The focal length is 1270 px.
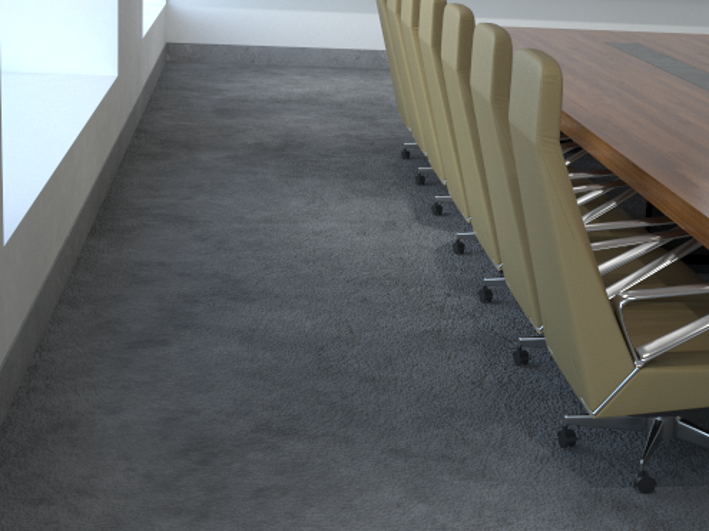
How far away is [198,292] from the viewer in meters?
6.02

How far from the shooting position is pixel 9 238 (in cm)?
462

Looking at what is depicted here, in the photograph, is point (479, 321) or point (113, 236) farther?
point (113, 236)

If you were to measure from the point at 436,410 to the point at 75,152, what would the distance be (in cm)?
253

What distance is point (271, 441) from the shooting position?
449 cm

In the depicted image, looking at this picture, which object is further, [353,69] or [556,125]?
[353,69]

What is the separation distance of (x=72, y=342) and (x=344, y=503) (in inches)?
68.6

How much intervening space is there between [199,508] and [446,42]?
8.49ft

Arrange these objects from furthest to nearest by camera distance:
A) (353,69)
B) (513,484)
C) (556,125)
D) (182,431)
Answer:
(353,69), (182,431), (513,484), (556,125)

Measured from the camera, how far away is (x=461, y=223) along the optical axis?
7418mm

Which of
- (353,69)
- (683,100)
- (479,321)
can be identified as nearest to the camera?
(479,321)

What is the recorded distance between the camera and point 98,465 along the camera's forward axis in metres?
4.27

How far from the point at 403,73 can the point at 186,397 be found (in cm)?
378

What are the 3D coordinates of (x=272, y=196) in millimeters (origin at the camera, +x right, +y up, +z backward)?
(-503, 427, -7855)

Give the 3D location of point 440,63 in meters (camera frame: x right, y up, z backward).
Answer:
(0.43, 1.00, -6.23)

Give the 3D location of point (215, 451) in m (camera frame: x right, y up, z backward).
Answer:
(-0.47, -0.63, -4.40)

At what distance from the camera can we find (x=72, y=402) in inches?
187

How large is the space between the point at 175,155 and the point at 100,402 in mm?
4328

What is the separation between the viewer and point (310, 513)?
4008 millimetres

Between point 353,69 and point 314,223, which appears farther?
point 353,69

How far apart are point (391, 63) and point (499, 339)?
12.1ft

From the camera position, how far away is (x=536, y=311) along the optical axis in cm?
482

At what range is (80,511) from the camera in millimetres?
3967
